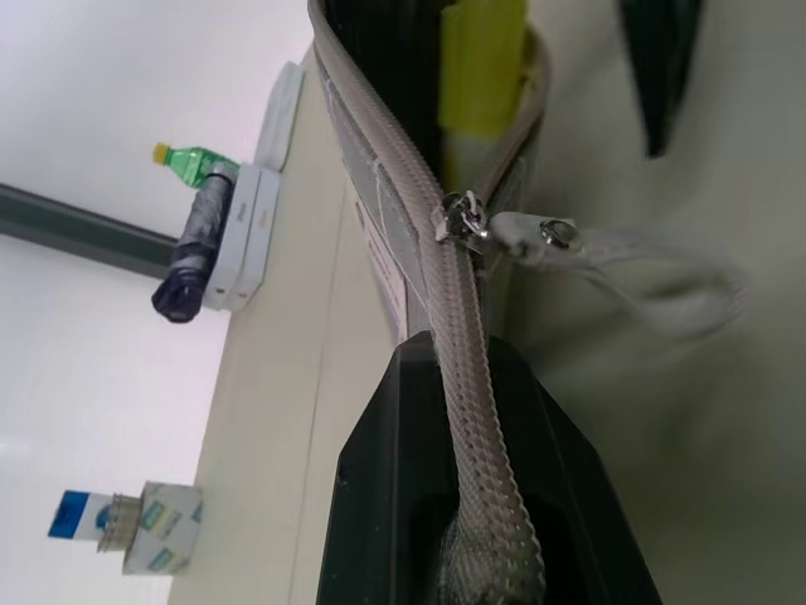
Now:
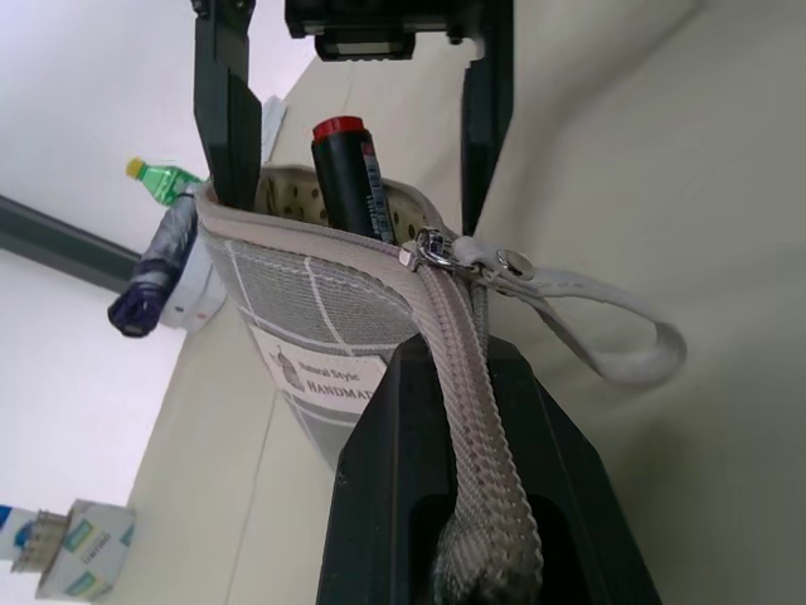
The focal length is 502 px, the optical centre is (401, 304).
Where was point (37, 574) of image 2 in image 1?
[120, 552]
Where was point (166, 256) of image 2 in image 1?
[201, 239]
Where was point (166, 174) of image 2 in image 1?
[192, 156]
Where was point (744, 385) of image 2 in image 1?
out of view
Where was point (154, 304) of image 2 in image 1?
[194, 288]
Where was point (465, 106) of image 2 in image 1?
moved
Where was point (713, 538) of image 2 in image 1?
out of view
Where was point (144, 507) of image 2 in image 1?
[210, 486]
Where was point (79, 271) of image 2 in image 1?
[123, 263]
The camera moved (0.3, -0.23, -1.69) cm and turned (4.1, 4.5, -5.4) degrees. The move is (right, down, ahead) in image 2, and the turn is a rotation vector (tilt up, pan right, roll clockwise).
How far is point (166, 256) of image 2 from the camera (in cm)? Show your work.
In image 1: (201, 239)
Lens distortion: small
Without the rotation = (201, 239) rotated by (-4.1, -4.5, 5.4) degrees = (161, 253)
Disparity in x = 161 - 166 = -5 px, too small to triangulate
Depth by eye ~ 58.7 cm
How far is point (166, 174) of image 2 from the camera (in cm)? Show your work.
In image 1: (192, 156)
Lens distortion: small
Without the rotation = (192, 156) rotated by (-4.1, -4.5, 5.4) degrees = (163, 169)
Disparity in y = 169 - 174 = -5 px, too small to triangulate
Depth by eye ~ 69.1 cm
